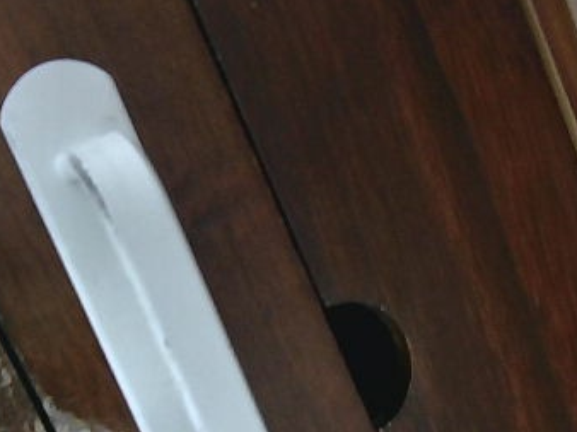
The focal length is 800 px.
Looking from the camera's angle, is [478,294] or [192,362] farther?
[478,294]

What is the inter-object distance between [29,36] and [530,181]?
152 millimetres

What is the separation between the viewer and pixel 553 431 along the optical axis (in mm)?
254

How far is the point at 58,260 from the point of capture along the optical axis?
0.642ft

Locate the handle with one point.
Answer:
[147,357]

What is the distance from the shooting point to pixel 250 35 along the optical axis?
21.9cm

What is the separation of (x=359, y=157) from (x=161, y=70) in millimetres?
61

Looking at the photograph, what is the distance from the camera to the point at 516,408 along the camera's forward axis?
0.25 metres

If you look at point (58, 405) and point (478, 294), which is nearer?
point (58, 405)

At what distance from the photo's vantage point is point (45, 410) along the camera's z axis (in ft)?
0.64

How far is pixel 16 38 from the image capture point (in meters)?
0.20

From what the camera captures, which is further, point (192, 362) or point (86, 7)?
point (86, 7)

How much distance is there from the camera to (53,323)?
0.639ft

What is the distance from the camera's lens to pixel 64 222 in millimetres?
192

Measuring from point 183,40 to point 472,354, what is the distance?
12.4 cm

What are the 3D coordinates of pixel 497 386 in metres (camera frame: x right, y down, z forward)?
(0.063, 0.052, 0.247)

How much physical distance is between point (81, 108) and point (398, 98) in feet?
0.30

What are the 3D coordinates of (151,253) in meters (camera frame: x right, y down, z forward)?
(-0.029, 0.008, 0.169)
